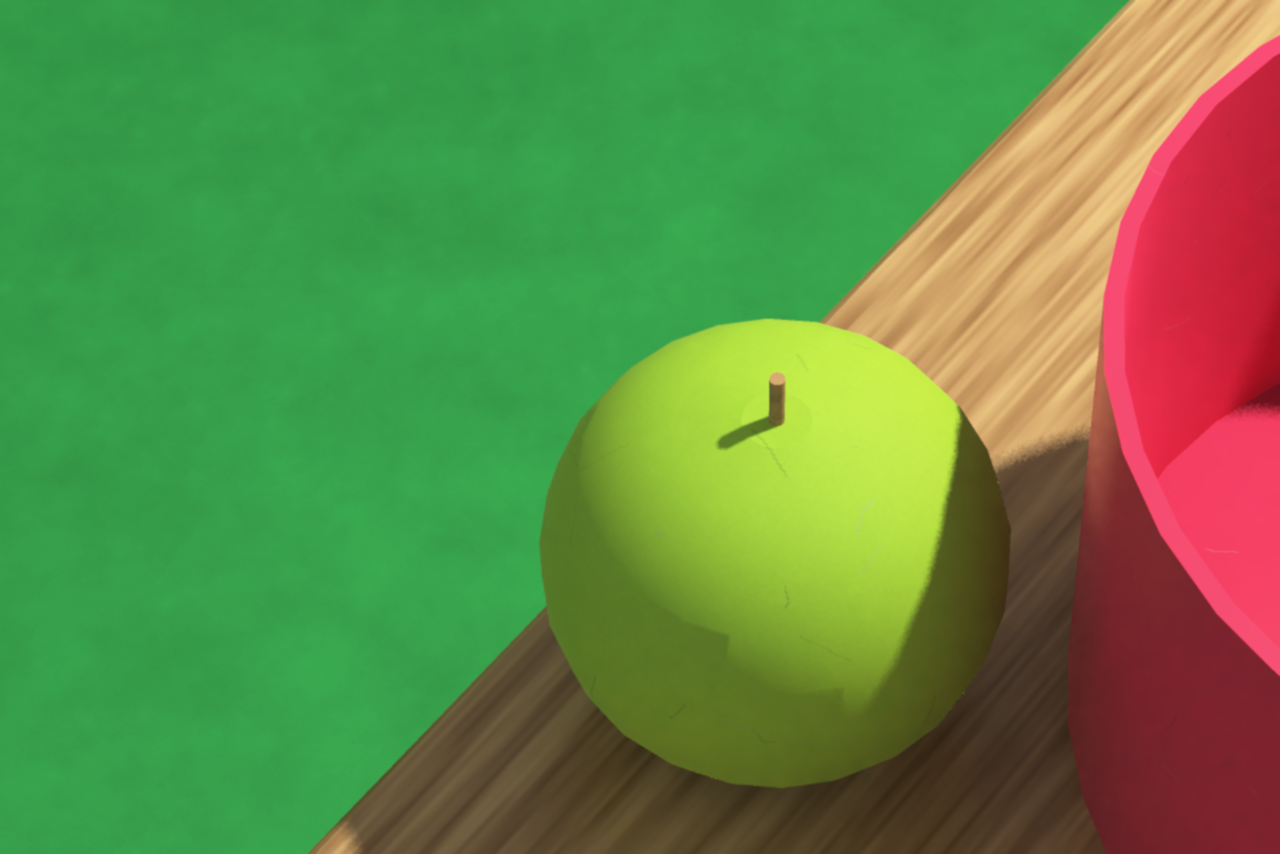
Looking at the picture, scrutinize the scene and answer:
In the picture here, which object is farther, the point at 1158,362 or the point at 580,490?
the point at 1158,362

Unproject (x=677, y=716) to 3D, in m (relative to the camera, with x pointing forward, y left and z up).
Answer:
(0.491, -0.006, -0.045)

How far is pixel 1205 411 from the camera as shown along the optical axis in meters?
0.562

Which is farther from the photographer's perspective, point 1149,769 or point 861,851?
point 861,851

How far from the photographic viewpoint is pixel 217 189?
5.148ft

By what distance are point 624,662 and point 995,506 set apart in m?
0.064

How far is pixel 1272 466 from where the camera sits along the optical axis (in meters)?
0.562

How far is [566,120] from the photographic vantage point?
1592mm

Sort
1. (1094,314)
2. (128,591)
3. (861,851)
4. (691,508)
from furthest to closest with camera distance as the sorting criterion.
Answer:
1. (128,591)
2. (1094,314)
3. (861,851)
4. (691,508)

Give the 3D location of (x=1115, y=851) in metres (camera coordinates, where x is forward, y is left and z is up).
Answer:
(0.513, -0.077, -0.069)

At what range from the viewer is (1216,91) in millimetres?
494

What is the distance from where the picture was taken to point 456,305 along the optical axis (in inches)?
59.82

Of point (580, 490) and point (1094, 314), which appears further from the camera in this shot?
point (1094, 314)

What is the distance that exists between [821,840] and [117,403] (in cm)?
100.7

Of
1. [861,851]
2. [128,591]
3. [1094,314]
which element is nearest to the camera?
[861,851]

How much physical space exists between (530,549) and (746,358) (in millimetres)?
938

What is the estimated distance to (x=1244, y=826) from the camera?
1.511 ft

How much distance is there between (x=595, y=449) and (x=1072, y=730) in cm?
9.8

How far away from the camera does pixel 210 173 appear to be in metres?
1.576

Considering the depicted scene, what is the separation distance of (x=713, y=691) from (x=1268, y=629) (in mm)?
111

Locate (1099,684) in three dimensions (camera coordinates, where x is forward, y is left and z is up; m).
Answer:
(0.497, -0.072, -0.040)

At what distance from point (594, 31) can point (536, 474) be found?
0.936ft

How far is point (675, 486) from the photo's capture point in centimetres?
48.4
